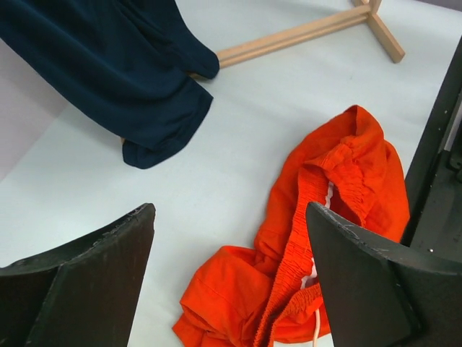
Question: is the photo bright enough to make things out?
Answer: yes, it's well lit

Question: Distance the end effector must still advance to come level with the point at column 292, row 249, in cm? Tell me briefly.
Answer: Estimated 9.1 cm.

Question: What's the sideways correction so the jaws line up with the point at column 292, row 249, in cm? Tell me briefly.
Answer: Should be 8.6 cm right.

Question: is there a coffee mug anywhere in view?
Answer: no, there isn't one

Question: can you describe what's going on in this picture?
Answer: a crumpled bright orange-red piece of fabric with a pale cord lies on a white surface, near the dark jaws of a gripper. at the top there's dark navy or black fabric draped over the surface, next to some light wooden bars. a black object runs along the right edge.

